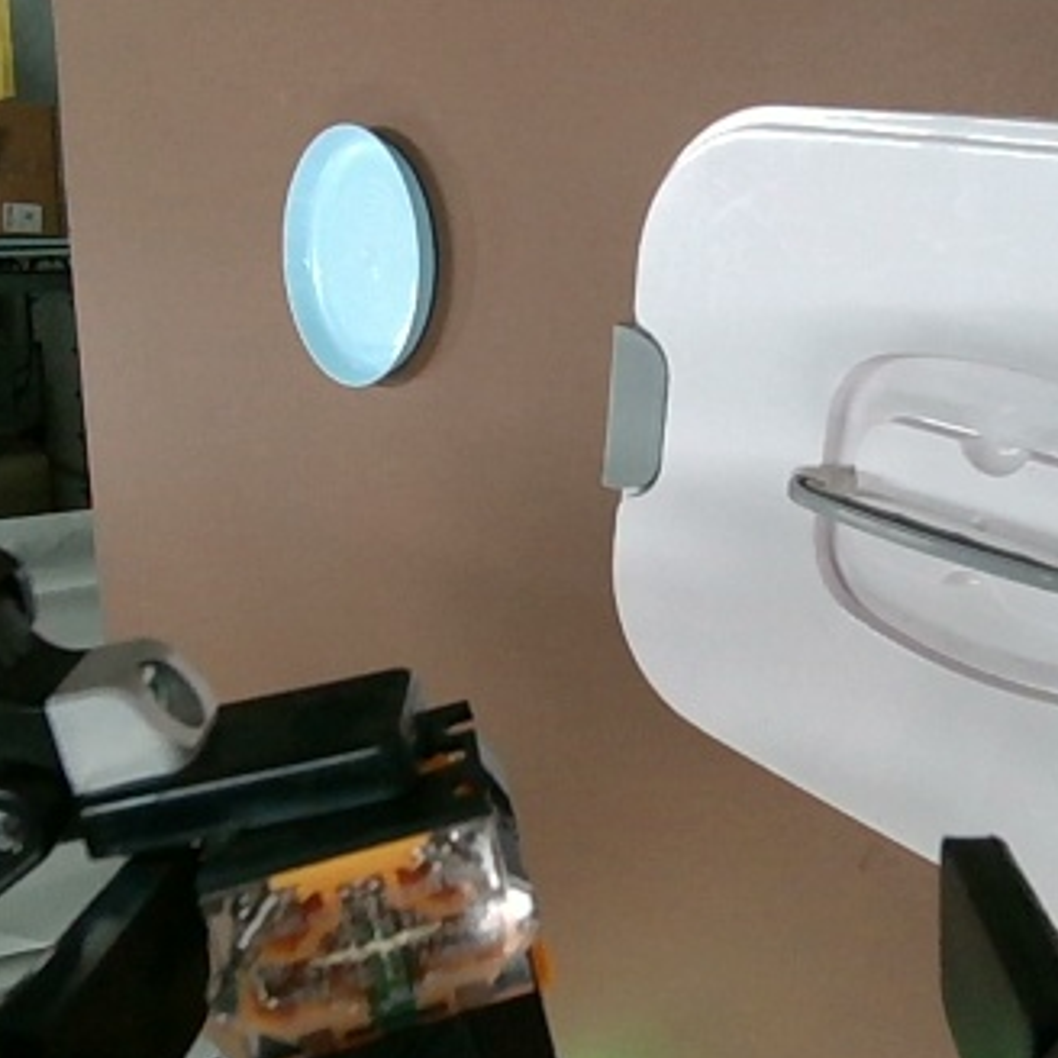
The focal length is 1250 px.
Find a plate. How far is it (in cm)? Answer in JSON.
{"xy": [359, 224], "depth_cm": 88.7}
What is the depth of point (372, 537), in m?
0.948
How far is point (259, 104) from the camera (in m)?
1.003
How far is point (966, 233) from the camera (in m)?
0.377
